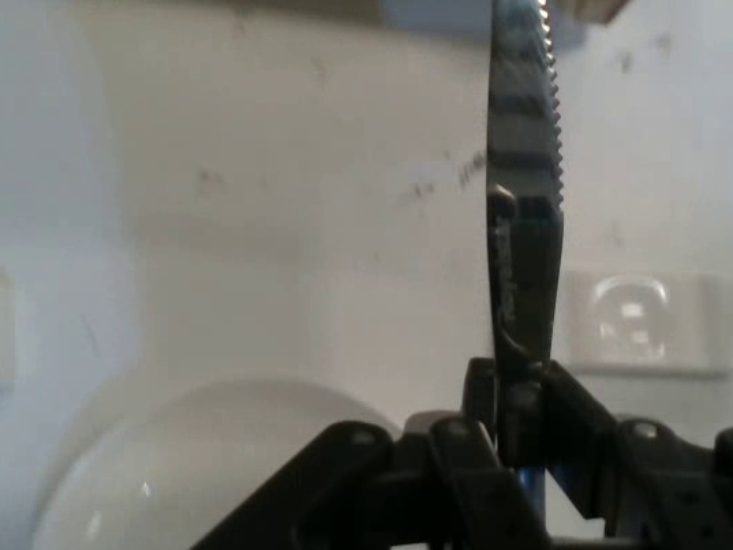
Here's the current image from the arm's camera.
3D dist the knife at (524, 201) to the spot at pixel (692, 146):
250 millimetres
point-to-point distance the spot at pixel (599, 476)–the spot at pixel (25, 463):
284 millimetres
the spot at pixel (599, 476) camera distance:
144 millimetres
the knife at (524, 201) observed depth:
167 millimetres
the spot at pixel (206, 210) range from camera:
371 millimetres
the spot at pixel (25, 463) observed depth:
355 millimetres
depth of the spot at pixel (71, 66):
376 millimetres
